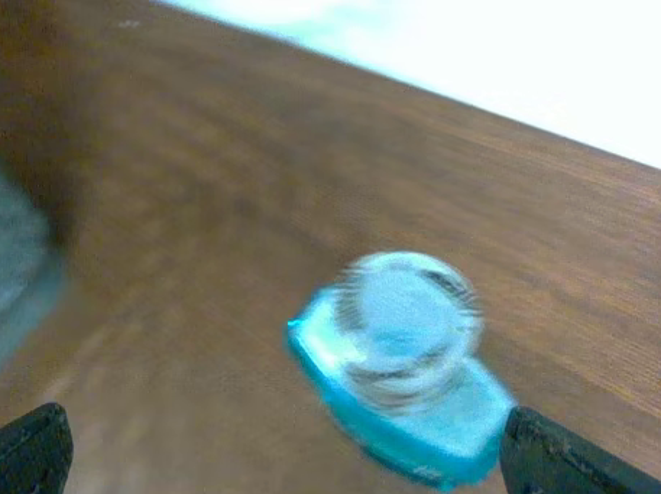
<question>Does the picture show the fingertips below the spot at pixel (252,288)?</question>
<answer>Yes</answer>
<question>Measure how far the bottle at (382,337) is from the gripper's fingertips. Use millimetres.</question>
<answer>About 28 mm</answer>
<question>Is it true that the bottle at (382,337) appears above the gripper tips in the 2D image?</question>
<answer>Yes</answer>
